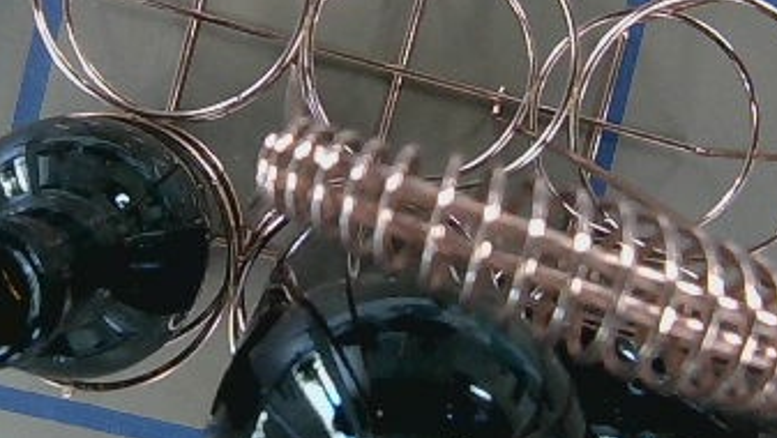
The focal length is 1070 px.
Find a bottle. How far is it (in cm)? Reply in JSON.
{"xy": [63, 266], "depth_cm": 20.0}
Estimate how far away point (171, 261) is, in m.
0.277
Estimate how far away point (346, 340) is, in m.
0.192
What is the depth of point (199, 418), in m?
0.447
